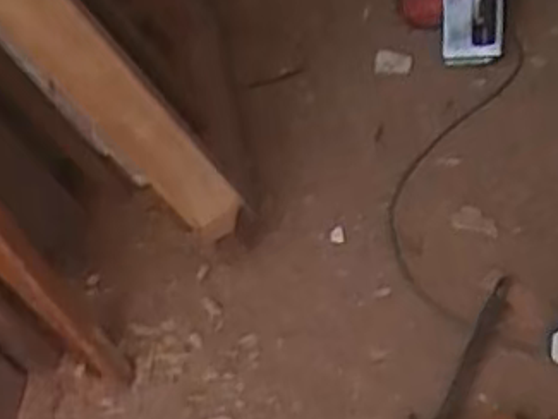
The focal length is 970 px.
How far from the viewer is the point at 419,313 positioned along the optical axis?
5.395 ft

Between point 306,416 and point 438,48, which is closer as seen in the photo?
point 306,416

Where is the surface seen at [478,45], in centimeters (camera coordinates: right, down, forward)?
(43.3, -35.6, 210.5)

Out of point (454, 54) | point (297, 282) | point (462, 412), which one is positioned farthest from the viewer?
point (454, 54)

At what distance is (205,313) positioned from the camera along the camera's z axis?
1643 millimetres

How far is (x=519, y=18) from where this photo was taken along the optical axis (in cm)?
249.3

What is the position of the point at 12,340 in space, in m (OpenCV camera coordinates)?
(-0.415, 0.205, 1.521)

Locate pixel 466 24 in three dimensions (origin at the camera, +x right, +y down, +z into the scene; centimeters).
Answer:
(41.6, -40.9, 215.2)

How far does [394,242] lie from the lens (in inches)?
67.39

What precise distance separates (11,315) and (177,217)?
1.229 feet

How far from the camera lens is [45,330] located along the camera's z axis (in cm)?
150.8

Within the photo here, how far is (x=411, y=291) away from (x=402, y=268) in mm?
43

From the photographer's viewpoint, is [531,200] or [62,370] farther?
[531,200]

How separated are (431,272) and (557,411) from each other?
1.081 feet

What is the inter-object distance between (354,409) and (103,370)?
40.7 centimetres

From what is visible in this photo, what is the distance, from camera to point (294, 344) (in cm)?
161.4

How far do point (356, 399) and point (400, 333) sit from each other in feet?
0.49

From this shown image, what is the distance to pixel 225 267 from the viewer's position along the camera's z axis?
1690 millimetres

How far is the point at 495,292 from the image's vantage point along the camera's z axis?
1.66 meters

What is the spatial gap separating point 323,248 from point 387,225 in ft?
0.41

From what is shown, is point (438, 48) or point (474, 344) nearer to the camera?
point (474, 344)

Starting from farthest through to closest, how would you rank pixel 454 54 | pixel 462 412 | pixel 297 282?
1. pixel 454 54
2. pixel 297 282
3. pixel 462 412

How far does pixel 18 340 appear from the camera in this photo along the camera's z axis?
4.978 feet
